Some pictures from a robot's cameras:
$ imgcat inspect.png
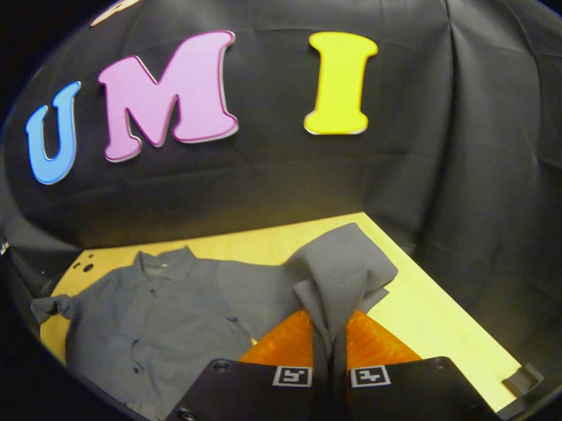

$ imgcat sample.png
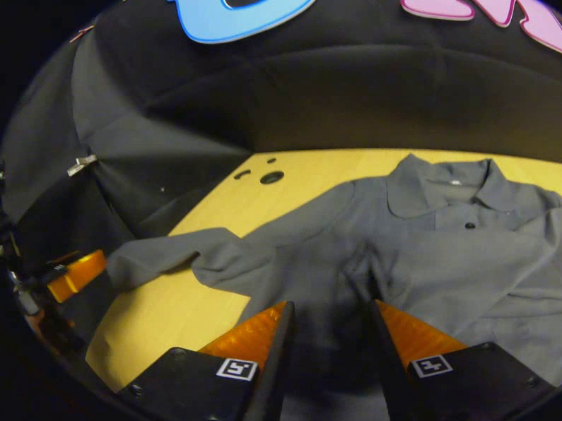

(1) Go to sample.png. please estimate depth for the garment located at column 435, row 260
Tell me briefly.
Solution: 7.0 in or so.
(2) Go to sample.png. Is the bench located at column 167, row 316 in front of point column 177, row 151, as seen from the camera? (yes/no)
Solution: Yes.
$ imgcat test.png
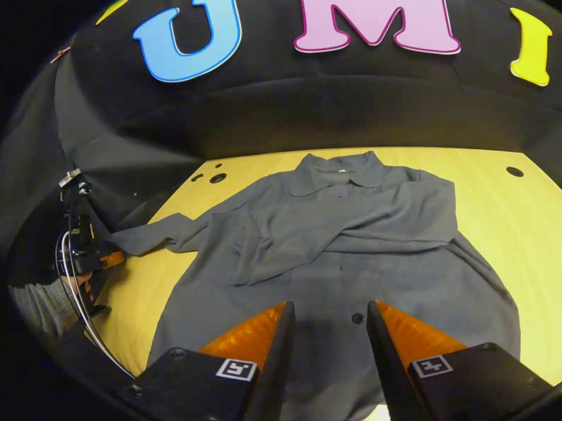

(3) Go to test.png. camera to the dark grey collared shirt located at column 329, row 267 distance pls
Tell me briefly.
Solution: About 12.3 in.
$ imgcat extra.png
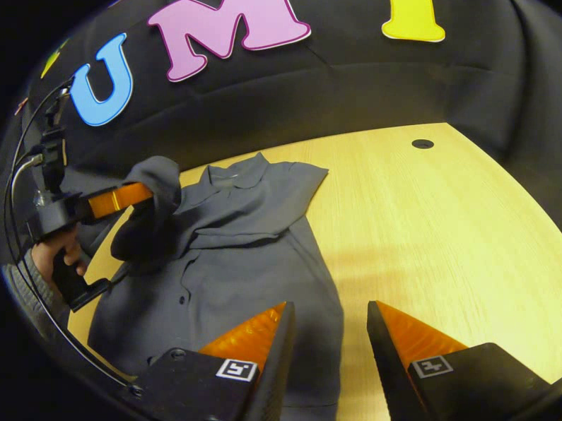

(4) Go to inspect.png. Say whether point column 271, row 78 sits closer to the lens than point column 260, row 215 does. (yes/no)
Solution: Yes.
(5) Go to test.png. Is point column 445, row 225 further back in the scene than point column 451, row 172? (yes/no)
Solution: No.
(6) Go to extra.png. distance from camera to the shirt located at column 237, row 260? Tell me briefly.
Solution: Roughly 13.7 in from the viewpoint.
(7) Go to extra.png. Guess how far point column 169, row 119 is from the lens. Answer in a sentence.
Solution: That's 21.5 in.
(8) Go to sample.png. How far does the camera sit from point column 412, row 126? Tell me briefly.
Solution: Around 14.4 in.
